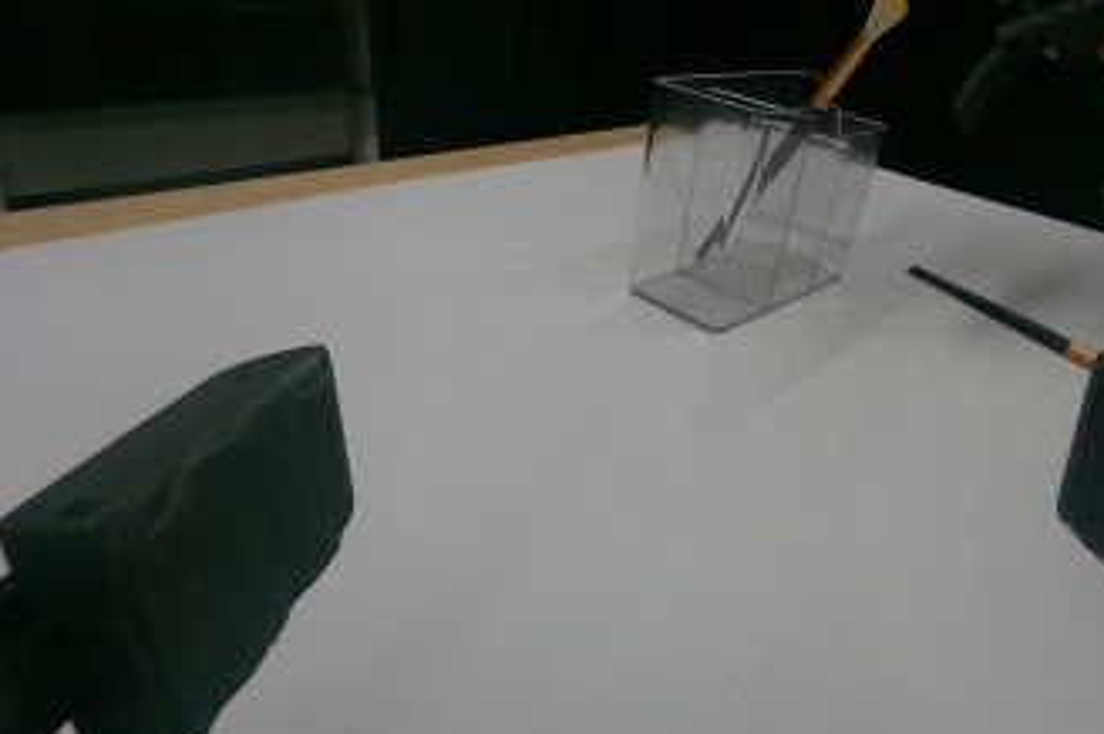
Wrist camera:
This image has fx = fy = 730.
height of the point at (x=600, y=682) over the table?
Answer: 0.000 m
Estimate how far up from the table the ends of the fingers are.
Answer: 0.097 m
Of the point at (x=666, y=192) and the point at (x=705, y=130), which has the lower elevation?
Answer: the point at (x=666, y=192)
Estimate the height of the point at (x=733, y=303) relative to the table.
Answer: 0.015 m
